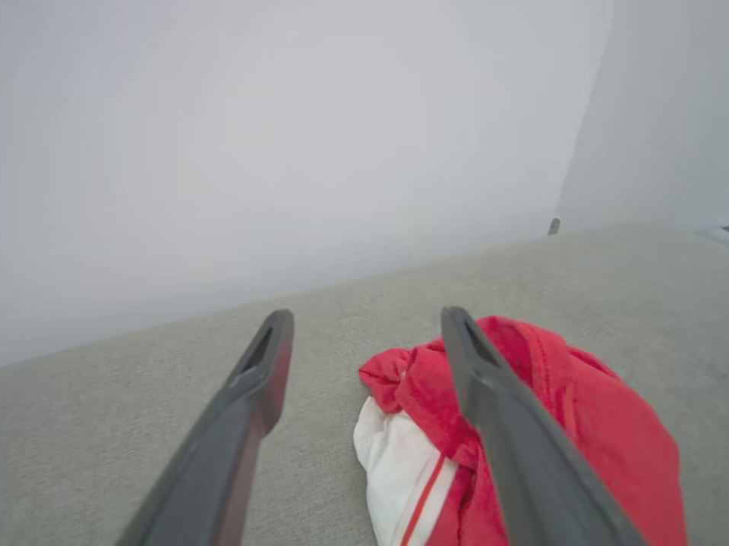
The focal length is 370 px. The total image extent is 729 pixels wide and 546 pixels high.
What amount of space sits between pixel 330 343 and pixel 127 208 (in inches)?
11.84

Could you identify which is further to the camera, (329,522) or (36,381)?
(36,381)

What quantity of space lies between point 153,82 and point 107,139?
7.9cm

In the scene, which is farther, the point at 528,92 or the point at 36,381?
the point at 528,92

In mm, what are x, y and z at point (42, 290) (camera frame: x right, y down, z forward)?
(-391, 22, 444)

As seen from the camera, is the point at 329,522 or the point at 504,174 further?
the point at 504,174

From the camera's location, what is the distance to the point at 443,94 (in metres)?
0.520

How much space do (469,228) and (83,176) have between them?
1.894ft

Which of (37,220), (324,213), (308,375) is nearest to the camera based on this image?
(308,375)

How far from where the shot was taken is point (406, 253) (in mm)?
654

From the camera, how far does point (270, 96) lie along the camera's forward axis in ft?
1.414

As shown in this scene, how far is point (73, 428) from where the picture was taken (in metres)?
0.293

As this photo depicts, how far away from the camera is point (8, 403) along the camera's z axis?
12.68 inches

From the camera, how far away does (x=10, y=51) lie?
31.8 centimetres

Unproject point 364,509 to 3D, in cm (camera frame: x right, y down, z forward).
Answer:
(0.0, 14.6, 23.0)

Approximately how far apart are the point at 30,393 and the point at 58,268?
6.78 inches

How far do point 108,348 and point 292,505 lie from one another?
0.255 meters

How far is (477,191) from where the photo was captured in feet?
2.112

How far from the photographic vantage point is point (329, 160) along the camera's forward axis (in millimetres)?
504

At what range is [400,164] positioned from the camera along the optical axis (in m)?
0.554

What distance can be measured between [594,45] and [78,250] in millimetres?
815

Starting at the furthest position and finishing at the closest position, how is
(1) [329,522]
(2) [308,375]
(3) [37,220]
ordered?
(3) [37,220]
(2) [308,375]
(1) [329,522]

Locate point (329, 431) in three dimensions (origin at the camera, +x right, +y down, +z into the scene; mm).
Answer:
(-25, 114, 271)
